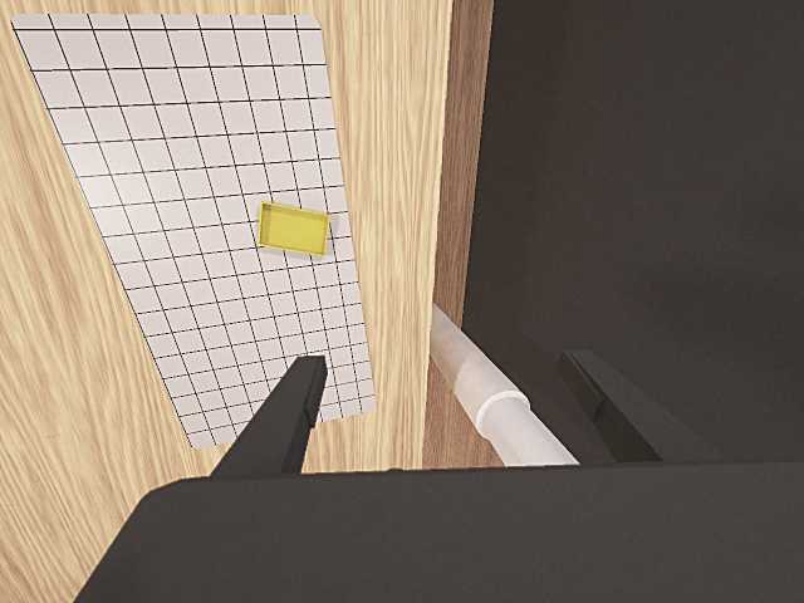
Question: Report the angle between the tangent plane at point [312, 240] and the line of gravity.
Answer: Roughly 90°

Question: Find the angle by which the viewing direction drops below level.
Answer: Roughly 68°

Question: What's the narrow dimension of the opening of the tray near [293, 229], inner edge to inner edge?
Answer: Roughly 4.2 centimetres

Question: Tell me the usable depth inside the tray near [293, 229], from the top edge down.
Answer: Roughly 0.8 centimetres

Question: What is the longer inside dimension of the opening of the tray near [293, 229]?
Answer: Roughly 6.6 centimetres

